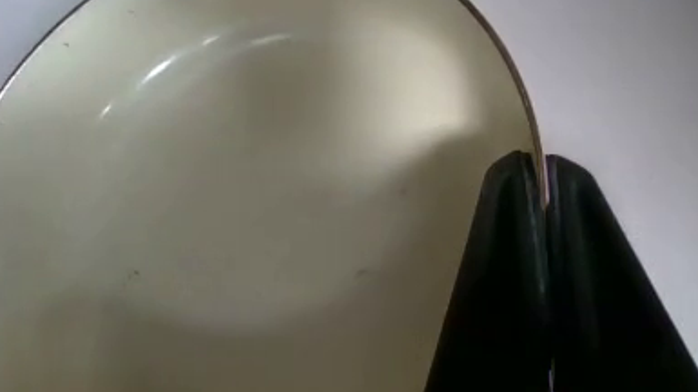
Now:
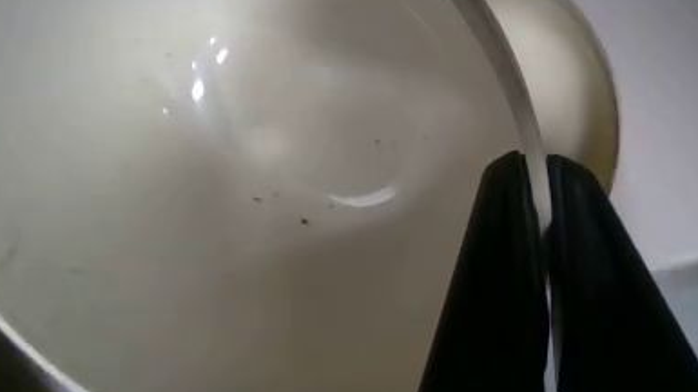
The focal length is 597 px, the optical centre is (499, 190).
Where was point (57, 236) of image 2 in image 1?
out of view
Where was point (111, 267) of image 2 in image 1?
out of view
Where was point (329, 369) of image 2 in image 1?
out of view
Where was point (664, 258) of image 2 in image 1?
out of view
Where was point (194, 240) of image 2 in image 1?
out of view
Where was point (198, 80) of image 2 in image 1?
out of view
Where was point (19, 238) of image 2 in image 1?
out of view
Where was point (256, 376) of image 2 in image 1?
out of view
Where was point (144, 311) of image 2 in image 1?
out of view
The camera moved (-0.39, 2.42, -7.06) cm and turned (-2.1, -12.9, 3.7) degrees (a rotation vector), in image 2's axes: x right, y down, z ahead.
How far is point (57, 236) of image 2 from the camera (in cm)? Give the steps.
In image 1: out of view, so can't triangulate
Depth ≈ 17.2 cm
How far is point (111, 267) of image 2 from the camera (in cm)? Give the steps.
In image 1: out of view, so can't triangulate
Depth ≈ 17.9 cm
